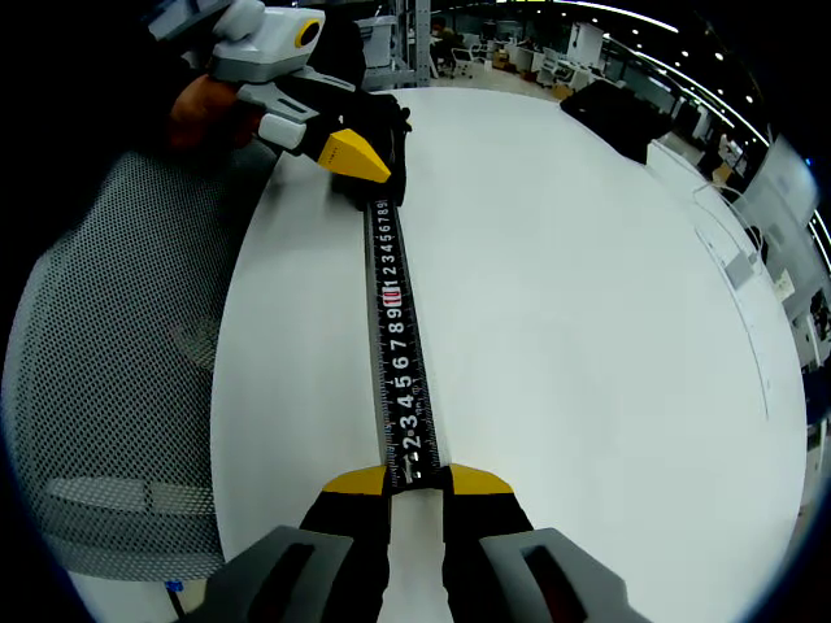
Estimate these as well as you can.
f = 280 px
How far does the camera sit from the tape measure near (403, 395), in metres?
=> 0.121 metres
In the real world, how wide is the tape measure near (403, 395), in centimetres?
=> 2.3 centimetres
